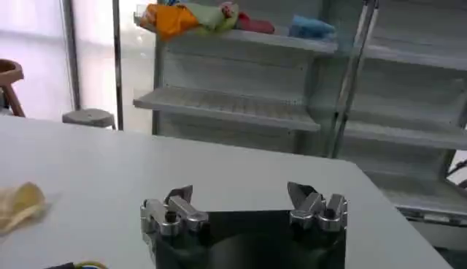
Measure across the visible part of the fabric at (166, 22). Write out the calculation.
Real span ~ 23.7 cm
Endpoints: (142, 21), (198, 24)
Span in the image = sqrt((198 - 142)**2 + (24 - 21)**2) = 56 px
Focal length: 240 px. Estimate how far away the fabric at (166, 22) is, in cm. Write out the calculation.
Distance = focal length * real span / span in the image = 240 * 23.7 / 56 = 101.6 cm
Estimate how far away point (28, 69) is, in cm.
173.1
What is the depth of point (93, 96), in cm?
174.7
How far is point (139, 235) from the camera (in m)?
0.310
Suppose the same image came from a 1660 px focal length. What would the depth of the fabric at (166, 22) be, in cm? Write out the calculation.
Distance = focal length * real span / span in the image = 1660 * 23.7 / 56 = 702.5 cm
